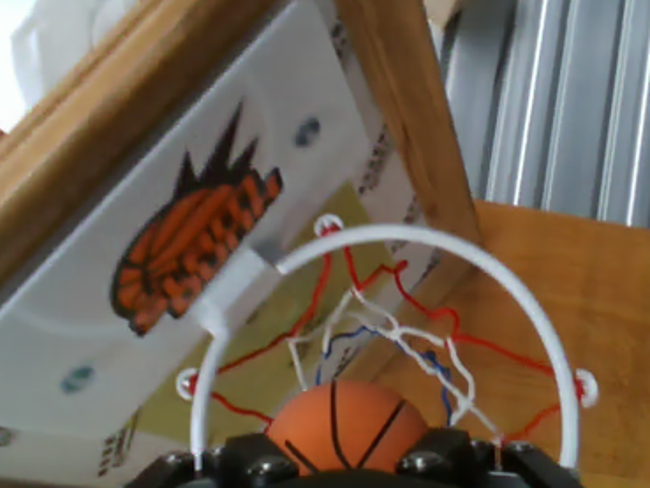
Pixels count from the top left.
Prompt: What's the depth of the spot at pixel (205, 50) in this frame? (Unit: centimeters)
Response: 21.5 centimeters

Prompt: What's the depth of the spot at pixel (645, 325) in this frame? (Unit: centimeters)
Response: 52.0 centimeters

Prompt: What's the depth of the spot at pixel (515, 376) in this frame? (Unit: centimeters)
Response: 51.4 centimeters

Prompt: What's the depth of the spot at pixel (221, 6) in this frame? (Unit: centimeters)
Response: 20.9 centimeters

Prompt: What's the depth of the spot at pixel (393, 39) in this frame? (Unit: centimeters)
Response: 28.3 centimeters

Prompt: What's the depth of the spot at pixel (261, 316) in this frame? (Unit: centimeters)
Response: 32.7 centimeters

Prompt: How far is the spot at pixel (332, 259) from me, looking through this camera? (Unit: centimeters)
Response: 33.0 centimeters

